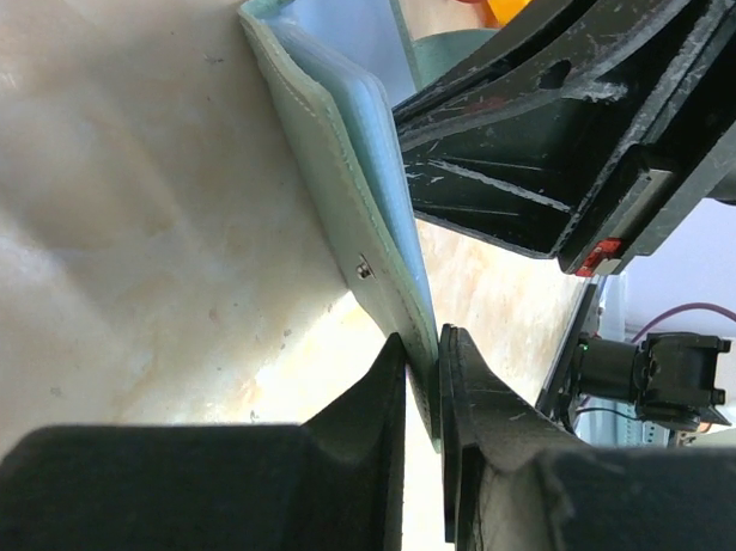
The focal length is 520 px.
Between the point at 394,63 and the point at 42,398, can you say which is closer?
the point at 42,398

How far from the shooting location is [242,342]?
163 mm

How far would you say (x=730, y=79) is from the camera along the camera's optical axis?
0.118 m

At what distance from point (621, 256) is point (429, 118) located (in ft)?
0.245

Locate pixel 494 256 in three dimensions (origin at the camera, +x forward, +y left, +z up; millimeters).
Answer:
(327, -82, 12)

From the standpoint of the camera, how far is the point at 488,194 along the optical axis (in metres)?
0.169

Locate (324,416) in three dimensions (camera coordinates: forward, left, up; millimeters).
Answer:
(88, 7, -24)

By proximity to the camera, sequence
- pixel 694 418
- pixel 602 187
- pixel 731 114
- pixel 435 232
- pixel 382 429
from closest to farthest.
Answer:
pixel 382 429, pixel 731 114, pixel 602 187, pixel 435 232, pixel 694 418

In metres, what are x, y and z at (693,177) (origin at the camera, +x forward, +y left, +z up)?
(0.129, -0.087, 0.026)

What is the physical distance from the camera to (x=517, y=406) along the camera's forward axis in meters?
0.088

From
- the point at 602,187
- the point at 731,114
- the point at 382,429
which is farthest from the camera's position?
the point at 602,187

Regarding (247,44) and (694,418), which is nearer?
(247,44)

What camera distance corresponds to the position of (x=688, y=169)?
129mm

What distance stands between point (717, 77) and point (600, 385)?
437 mm

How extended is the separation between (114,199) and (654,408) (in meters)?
0.486

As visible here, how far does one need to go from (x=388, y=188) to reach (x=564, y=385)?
0.452m

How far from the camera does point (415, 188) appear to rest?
16.9 cm

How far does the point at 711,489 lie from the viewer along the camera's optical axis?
0.029m

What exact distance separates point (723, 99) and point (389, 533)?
128 millimetres

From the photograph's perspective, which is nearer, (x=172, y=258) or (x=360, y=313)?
(x=172, y=258)

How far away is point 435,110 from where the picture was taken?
0.494 feet

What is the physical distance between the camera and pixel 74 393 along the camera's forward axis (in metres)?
0.124

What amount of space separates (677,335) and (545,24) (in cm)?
42.4
